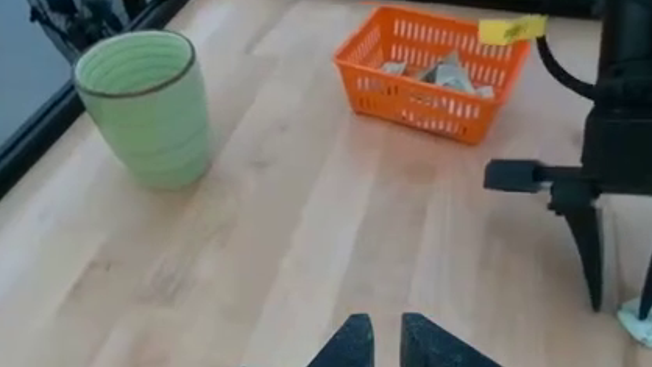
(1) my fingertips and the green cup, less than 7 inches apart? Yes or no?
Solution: no
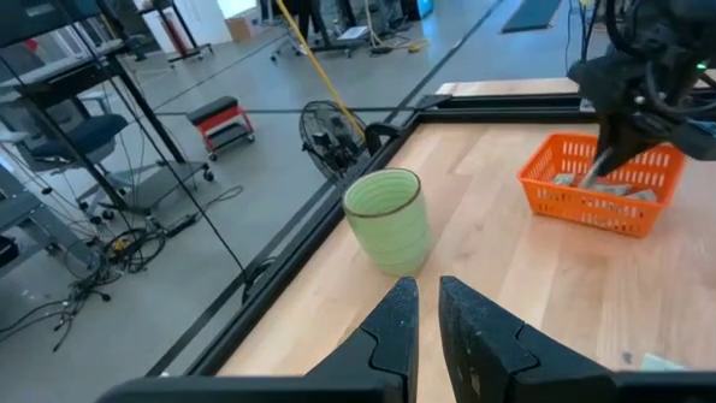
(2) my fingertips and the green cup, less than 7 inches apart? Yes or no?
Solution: no
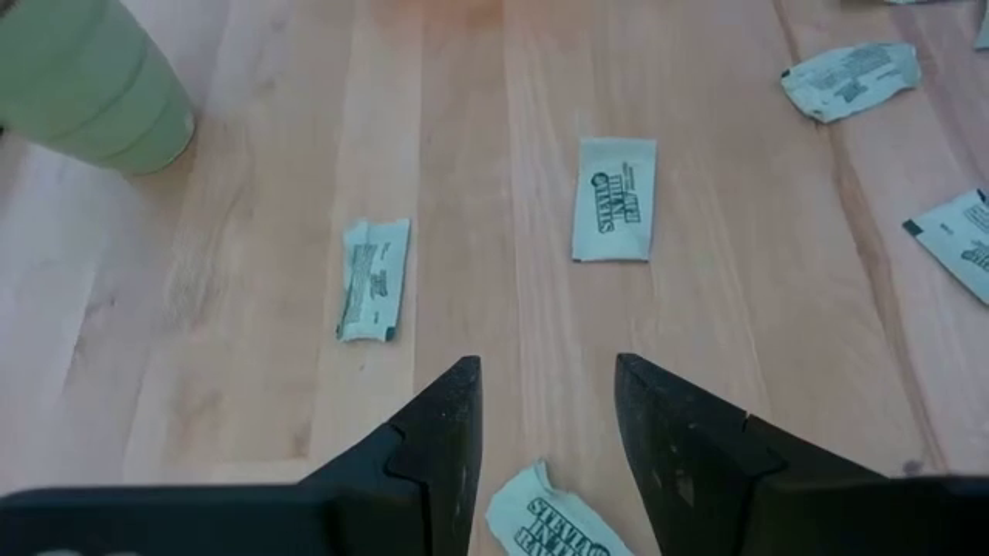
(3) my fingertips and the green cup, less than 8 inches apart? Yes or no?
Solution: no
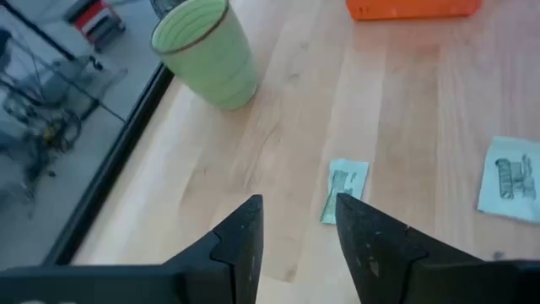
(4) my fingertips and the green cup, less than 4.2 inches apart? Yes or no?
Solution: no
